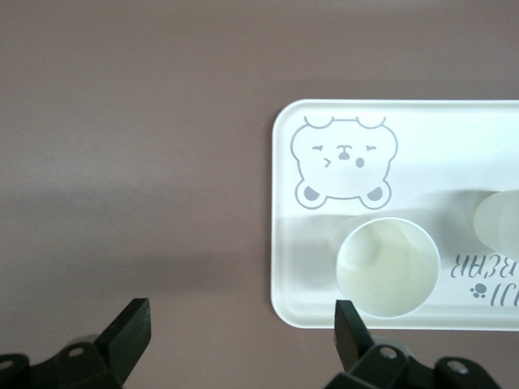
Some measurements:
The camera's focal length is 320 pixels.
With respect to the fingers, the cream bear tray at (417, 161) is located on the right.
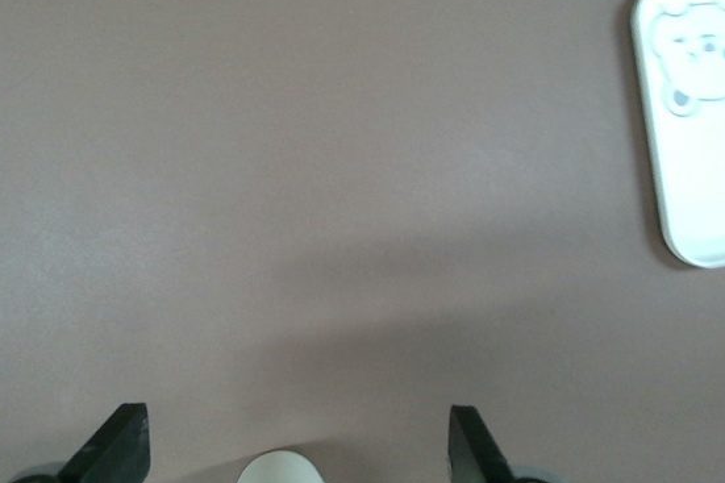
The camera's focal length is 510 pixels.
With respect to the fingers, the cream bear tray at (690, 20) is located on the right.
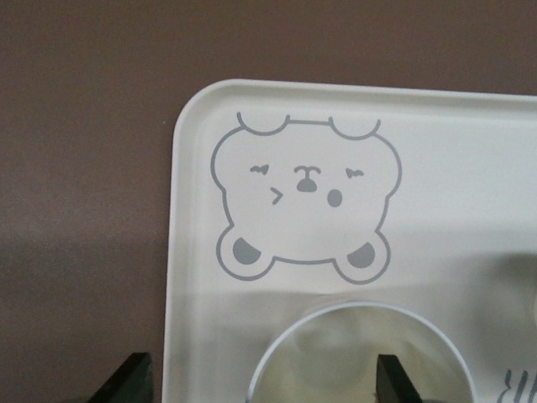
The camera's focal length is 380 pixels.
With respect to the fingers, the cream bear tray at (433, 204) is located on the right.
